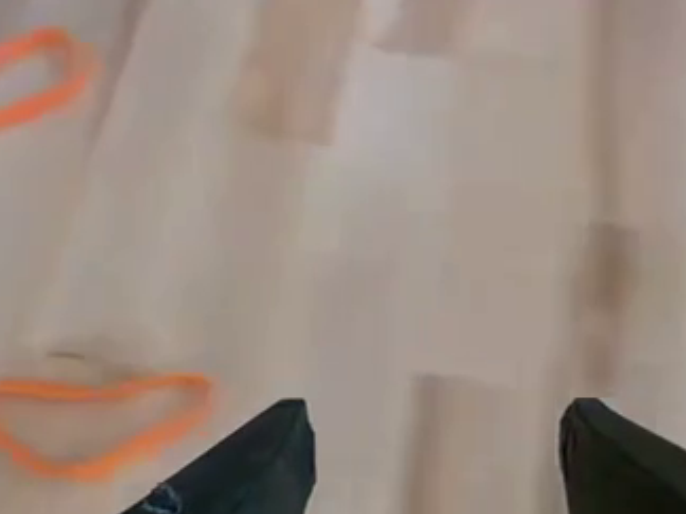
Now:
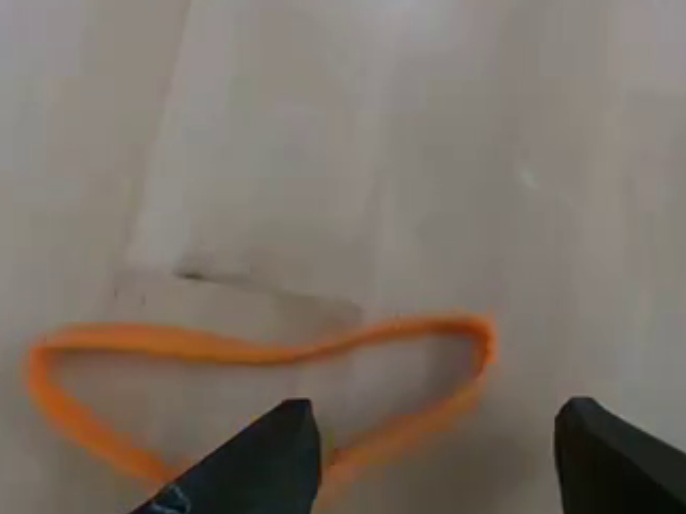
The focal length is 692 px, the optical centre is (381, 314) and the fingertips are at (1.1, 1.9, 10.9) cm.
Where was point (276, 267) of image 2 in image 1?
[104, 349]
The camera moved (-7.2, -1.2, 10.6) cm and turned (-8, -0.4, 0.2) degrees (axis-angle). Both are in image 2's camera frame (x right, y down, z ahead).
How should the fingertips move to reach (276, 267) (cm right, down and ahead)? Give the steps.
Match in image 1: (104, 349)
Lens distortion: small
Corrected for the turn = (104, 349) rotated by (8, 0.4, -0.2) degrees = (109, 253)
Shift in x = 109 - 276 = -167 px
Pixels from centre = 109 - 381 = -272 px
Depth = (focal length * move right - pixels from centre * move ahead) / shift = (692 * (-7.2) - (-272) * 10.6) / (-167) = (-4982.4 - (-2883.2)) / (-167) = -2099.2 / (-167) = 12.6 cm
Right of the camera = (x - centre x) * depth / focal length = (276 - 381) * 12.6 / 692 = -1.9 cm
Down from the camera = (y - centre y) * depth / focal length = (267 - 314) * 12.6 / 692 = -0.9 cm
Offset = (right, down, depth) - fingertips = (-1.9, -0.9, 12.6) - (1.1, 1.9, 10.9) = (-3.0, -2.8, 1.7) cm
Between the fingers? no
